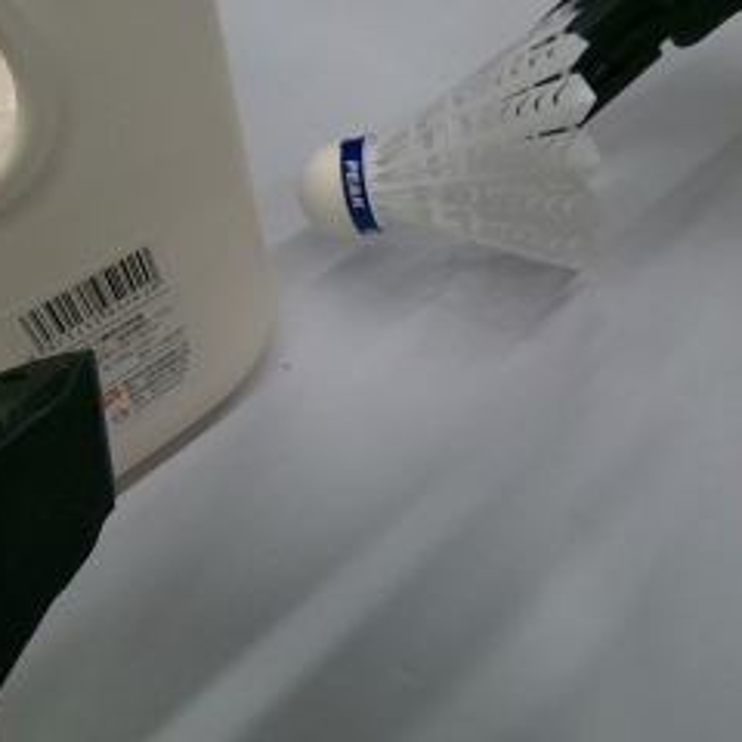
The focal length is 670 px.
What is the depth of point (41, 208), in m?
0.099
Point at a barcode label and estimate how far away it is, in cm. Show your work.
Pixel: (91, 301)
Endpoints: (28, 338), (155, 268)
Size in pixels = sqrt((155 - 28)^2 + (338 - 268)^2) = 145 px
Physical size: about 2.4 cm
Distance from the camera = focal length * physical size / size in pixels = 670 * 2.4 / 145 = 11.1 cm
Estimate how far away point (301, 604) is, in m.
0.139
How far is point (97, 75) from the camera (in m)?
0.095
